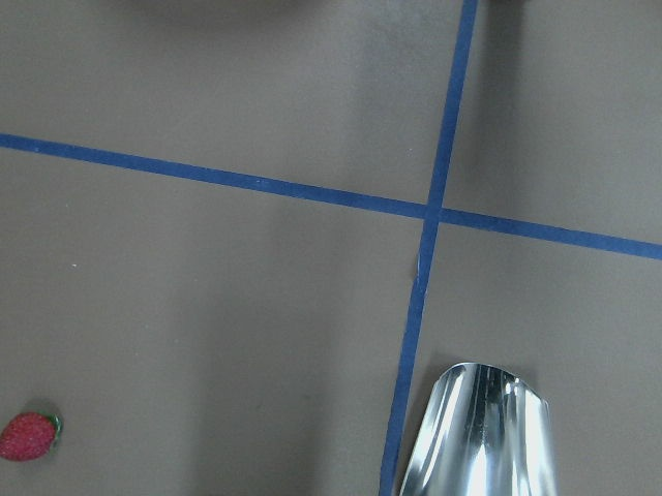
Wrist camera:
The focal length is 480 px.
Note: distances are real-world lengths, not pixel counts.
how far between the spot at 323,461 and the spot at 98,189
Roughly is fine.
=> about 249mm
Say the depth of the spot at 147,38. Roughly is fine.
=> about 349mm
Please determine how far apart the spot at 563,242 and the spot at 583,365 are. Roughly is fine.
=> about 84mm
